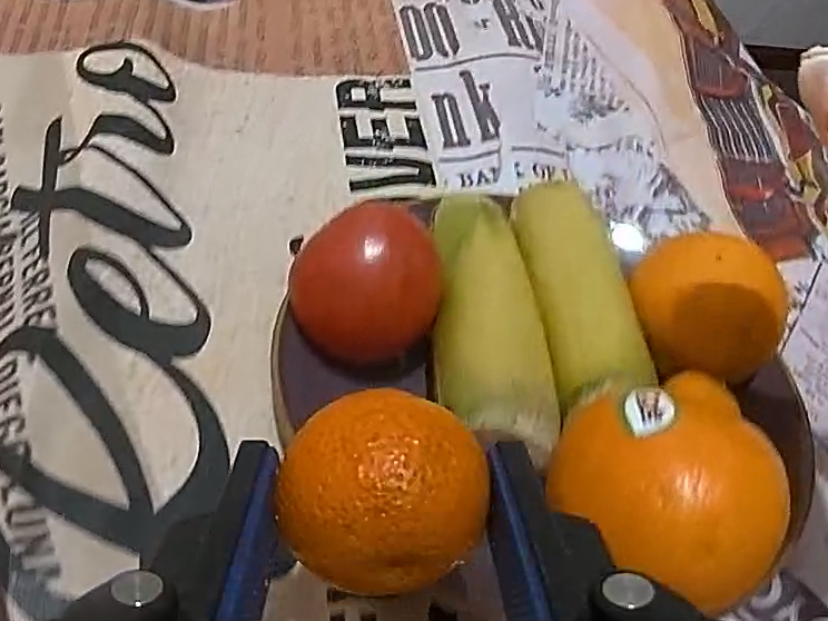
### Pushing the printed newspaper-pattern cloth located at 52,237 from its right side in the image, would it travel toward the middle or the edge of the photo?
The edge

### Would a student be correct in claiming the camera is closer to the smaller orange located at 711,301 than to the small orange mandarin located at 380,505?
No

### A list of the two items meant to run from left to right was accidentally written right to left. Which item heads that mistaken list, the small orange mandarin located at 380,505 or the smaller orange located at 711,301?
The smaller orange

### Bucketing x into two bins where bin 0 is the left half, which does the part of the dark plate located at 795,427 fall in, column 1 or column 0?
Column 1

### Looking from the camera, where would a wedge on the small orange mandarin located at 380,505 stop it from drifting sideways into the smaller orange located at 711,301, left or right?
Right

